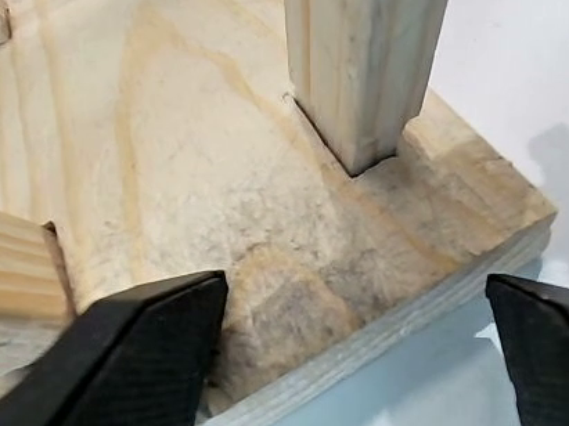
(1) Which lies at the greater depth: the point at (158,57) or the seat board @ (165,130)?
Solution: the point at (158,57)
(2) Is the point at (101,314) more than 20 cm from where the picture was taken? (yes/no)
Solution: no
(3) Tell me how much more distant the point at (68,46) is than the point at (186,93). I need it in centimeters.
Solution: around 3.3 cm
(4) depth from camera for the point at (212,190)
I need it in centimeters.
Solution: around 11.9 cm
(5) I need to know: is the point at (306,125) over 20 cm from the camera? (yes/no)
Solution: no
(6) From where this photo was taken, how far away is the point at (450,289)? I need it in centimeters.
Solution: around 9.4 cm
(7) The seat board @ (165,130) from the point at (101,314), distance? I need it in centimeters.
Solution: around 7.7 cm
